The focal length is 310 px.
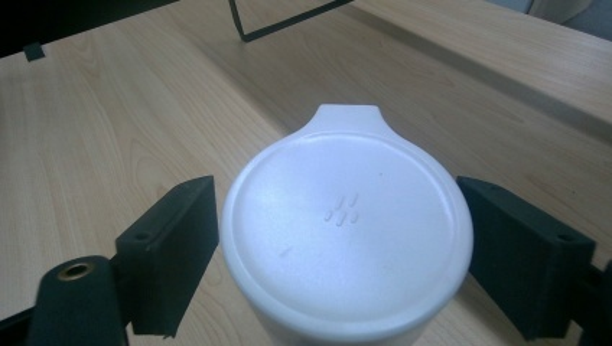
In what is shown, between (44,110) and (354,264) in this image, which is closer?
(354,264)

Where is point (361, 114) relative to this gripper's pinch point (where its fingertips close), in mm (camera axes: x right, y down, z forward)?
(12, -28, 5)

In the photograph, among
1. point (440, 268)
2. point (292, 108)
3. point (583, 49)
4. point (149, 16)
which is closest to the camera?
point (440, 268)

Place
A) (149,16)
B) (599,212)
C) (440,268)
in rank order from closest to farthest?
(440,268) < (599,212) < (149,16)

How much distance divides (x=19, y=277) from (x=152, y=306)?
1.106 ft

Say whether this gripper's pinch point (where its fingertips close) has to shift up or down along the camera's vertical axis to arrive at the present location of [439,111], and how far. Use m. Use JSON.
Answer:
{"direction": "up", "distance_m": 0.088}

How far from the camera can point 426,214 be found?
0.08m

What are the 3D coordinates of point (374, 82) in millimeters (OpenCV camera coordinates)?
(103, -134, 469)

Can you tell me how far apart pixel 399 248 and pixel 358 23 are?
1.999 ft

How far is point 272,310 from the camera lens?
67mm

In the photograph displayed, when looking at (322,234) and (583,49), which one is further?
(583,49)

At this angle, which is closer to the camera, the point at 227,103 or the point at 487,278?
the point at 487,278

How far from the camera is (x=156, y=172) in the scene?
37.7 cm

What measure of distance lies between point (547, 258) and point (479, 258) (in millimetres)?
22

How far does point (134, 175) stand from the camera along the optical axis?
14.77 inches

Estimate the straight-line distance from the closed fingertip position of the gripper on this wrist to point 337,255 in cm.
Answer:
4.1

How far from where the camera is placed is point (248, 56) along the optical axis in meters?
0.54

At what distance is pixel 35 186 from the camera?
371mm

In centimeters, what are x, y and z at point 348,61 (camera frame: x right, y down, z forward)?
(7.0, -18.2, 51.2)

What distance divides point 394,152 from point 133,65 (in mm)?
586

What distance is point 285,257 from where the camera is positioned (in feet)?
0.24

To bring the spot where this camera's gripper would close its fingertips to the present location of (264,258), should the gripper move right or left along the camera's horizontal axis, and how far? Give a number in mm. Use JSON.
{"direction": "left", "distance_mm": 18}

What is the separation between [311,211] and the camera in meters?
0.08

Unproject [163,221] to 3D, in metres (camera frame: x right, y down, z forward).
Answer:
(-0.033, 0.011, 0.073)

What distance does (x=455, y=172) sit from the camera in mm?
351

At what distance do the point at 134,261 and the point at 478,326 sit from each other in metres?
0.27

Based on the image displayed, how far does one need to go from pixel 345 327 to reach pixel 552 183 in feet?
1.22
